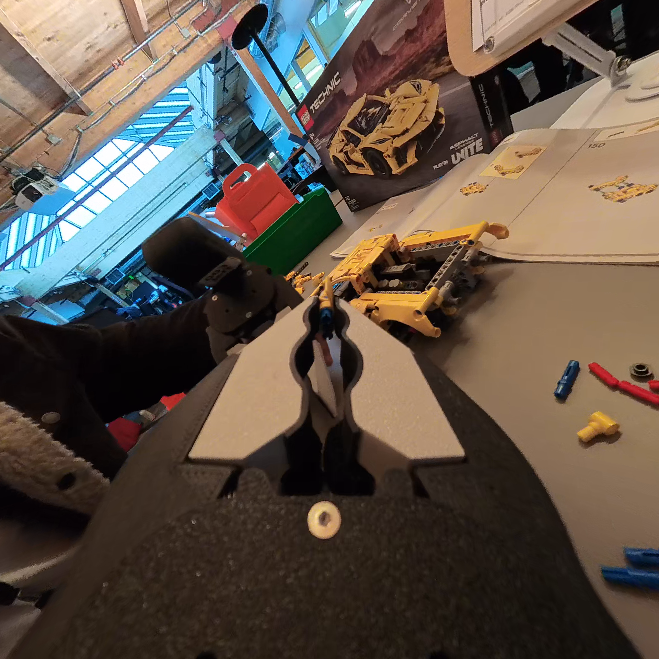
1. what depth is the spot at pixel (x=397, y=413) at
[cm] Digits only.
7.4
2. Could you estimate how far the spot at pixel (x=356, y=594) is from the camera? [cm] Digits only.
4.1
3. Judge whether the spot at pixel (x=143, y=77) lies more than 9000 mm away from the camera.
no
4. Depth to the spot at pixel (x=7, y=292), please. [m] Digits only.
4.924
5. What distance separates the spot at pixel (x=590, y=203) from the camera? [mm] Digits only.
235
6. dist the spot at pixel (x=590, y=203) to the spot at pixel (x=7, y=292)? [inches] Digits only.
299.5
